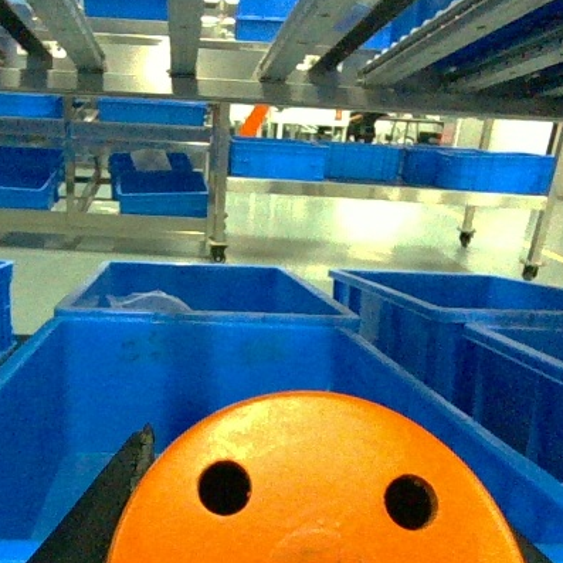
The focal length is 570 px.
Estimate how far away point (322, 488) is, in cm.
6.2
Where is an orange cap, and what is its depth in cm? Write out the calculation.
Pixel: (315, 543)
Edges: (118, 523), (506, 523)
Size in the image = 506 − 118 = 388 px
Physical size ≈ 4.3 cm
Depth = focal length × physical size ÷ size in the image = 570 × 4.3 ÷ 388 = 6.3 cm
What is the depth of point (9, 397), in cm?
41.0
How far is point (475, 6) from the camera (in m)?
0.58
